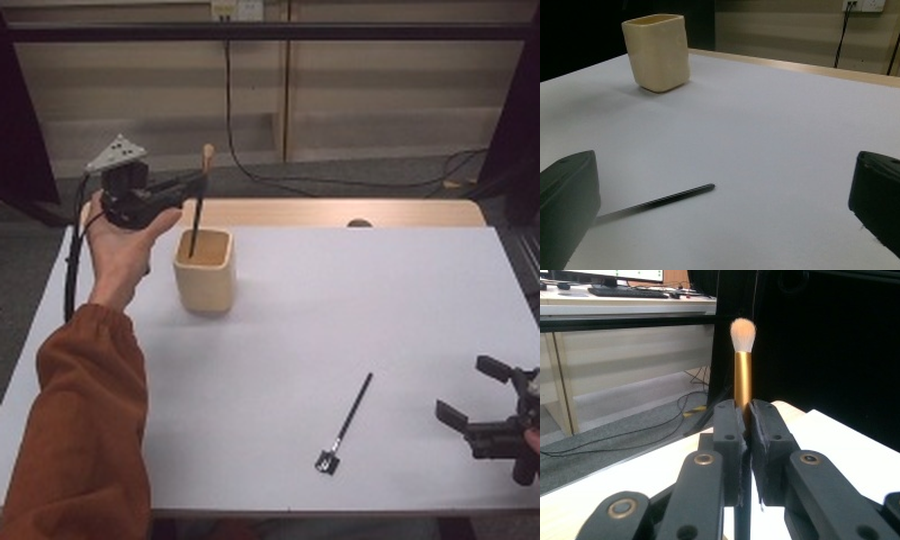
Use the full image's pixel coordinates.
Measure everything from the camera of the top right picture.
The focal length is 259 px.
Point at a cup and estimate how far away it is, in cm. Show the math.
Pixel: (658, 53)
Edges: (629, 57), (688, 49)
Size in the image = sqrt((688 - 629)^2 + (57 - 49)^2) = 60 px
Physical size: about 9.9 cm
Distance from the camera = focal length * physical size / size in the image = 259 * 9.9 / 60 = 42.7 cm
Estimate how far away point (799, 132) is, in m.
0.301
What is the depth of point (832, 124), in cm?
30.7
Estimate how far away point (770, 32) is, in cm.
156.0
